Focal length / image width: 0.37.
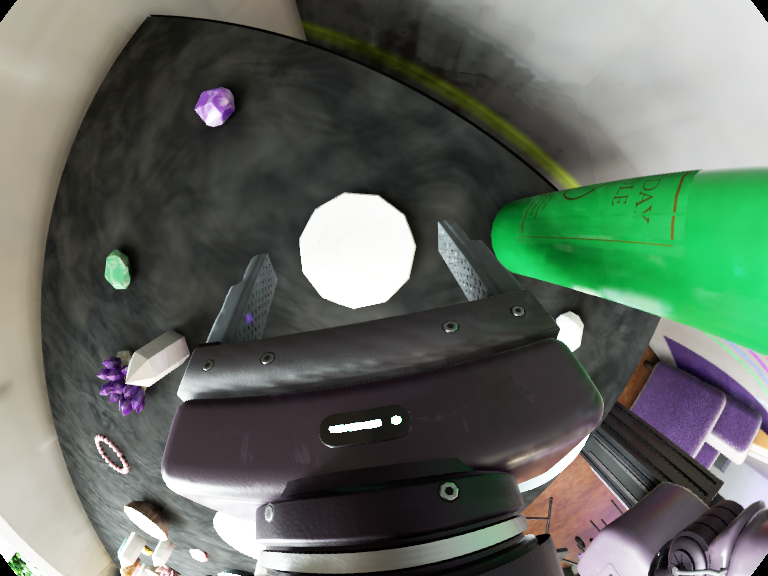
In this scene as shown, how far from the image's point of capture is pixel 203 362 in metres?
0.071

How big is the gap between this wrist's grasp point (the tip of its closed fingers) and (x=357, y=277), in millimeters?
30

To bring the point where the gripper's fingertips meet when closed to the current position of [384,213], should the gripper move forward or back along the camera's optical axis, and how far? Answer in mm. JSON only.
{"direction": "forward", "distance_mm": 21}

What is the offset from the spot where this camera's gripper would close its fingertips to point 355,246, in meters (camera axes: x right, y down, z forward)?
(-0.002, -0.006, 0.023)

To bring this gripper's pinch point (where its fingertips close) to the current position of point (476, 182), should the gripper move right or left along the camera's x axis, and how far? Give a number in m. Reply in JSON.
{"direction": "right", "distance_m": 0.085}

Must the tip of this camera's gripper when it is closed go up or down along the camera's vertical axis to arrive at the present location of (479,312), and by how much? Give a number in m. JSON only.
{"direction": "down", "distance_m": 0.029}

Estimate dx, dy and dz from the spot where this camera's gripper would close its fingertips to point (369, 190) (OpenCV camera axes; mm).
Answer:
(7, -45, 23)

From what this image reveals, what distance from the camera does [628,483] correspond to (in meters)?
0.356

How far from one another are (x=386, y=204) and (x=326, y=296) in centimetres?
7.4

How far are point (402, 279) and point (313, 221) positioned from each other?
0.072 m

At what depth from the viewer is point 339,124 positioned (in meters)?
0.174

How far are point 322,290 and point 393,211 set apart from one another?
0.235ft

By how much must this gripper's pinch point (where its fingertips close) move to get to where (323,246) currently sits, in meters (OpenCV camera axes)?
(-0.023, -0.006, 0.022)

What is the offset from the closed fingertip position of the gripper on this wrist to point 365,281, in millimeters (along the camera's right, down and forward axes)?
(5, 17, 28)

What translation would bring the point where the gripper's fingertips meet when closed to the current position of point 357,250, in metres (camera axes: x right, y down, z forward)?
(0.000, -0.003, 0.023)

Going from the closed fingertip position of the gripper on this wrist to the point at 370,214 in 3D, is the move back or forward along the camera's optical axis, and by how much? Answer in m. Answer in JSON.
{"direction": "forward", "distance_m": 0.020}

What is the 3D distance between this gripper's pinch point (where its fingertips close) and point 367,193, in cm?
4.9

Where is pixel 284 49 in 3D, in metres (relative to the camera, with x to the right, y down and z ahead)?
(-0.080, -0.191, 0.158)

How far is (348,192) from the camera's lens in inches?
7.24

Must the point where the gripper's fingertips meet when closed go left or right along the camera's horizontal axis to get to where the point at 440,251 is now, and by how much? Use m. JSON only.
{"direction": "right", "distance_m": 0.051}
